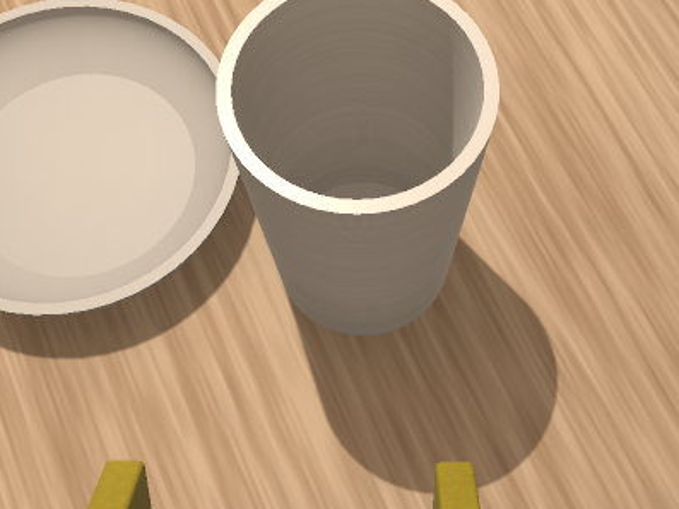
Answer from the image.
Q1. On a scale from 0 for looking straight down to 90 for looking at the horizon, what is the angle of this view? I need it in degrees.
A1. 23 deg

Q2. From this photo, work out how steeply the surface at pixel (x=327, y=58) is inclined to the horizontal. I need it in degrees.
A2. 88 deg

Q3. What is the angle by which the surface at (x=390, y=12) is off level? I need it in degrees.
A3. 88 deg

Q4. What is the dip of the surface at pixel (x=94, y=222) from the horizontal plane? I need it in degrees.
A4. 0 deg

